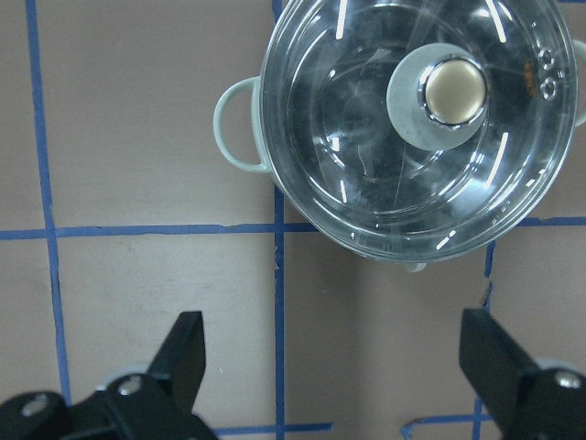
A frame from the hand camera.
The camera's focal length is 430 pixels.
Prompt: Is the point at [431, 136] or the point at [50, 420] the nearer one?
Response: The point at [50, 420]

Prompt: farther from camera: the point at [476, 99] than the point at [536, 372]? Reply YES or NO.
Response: YES

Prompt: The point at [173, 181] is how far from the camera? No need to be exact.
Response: About 451 millimetres

